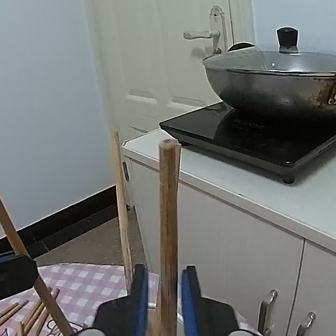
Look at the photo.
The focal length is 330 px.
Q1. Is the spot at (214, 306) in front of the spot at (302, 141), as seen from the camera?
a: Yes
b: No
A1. a

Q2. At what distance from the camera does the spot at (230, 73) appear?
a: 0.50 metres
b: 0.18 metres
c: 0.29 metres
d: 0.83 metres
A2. a

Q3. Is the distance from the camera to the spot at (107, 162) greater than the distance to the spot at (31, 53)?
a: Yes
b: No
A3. a

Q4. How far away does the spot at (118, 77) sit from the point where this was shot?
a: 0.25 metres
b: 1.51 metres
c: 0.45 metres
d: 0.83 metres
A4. b

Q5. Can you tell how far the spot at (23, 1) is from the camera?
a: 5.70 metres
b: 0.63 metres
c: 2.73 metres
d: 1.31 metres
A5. d

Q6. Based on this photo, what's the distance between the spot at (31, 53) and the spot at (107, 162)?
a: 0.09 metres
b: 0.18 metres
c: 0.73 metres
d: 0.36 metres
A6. c

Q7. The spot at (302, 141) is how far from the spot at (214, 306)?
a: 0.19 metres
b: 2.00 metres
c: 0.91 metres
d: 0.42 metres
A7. d

